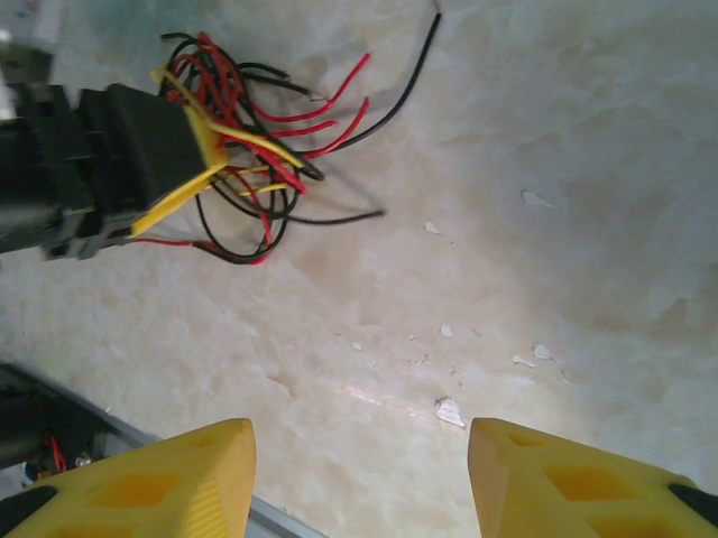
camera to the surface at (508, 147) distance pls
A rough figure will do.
Roughly 8 inches.
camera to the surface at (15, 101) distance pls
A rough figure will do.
Roughly 7 inches.
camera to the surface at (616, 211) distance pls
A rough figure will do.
Roughly 8 inches.
